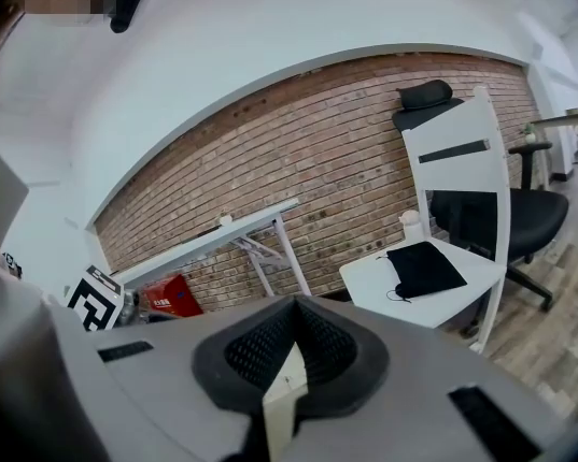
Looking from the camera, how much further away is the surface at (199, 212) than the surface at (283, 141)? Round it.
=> 18 cm
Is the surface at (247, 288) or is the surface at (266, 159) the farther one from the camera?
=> the surface at (247, 288)
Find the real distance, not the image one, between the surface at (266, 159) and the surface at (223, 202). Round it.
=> 38 cm
